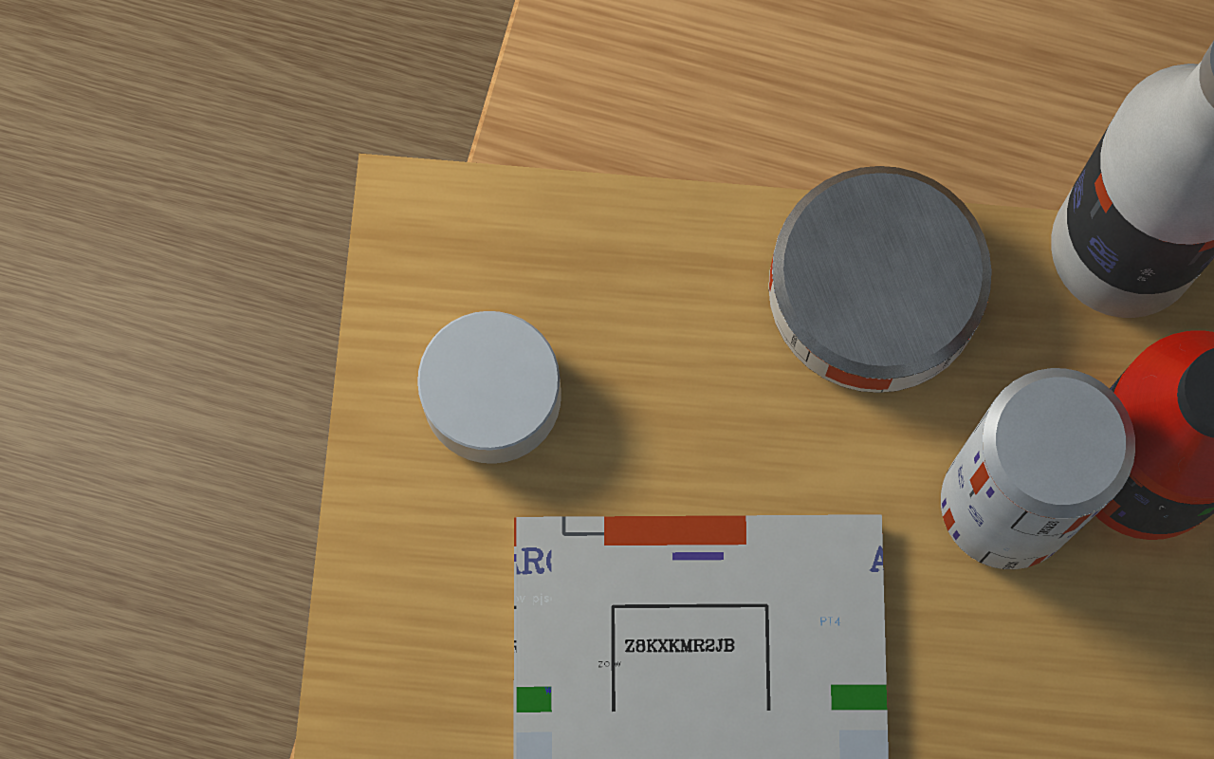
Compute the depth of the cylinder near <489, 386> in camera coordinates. 42.0 in
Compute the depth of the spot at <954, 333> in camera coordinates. 42.0 in
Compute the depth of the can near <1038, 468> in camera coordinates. 37.6 in
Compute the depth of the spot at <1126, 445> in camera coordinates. 37.6 in
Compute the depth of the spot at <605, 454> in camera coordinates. 43.0 in
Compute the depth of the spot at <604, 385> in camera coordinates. 43.2 in
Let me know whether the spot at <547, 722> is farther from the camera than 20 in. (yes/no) yes
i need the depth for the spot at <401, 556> 42.7 in
